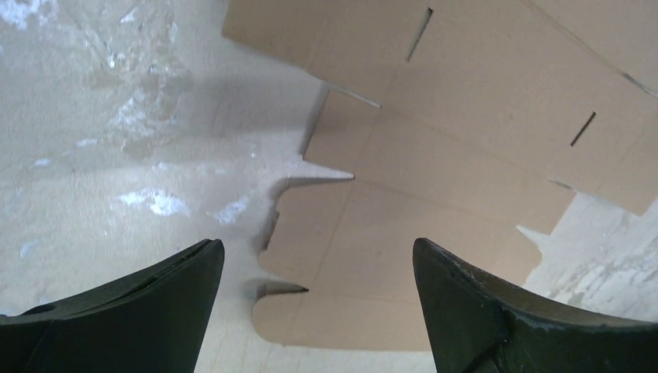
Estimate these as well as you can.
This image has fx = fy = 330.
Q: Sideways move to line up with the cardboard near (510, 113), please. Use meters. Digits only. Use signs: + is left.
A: -0.138
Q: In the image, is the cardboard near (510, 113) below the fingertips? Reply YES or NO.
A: NO
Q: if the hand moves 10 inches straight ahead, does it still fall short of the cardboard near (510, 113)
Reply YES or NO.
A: NO
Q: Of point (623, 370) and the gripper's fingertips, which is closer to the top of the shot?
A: the gripper's fingertips
